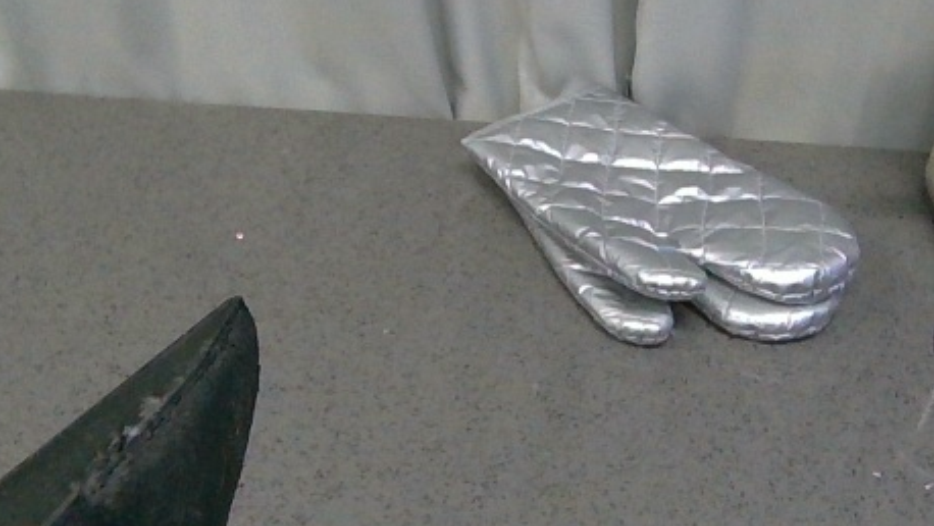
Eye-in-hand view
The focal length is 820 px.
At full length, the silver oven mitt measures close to 27.8 centimetres.
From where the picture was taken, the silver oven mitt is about 53.9 centimetres away.
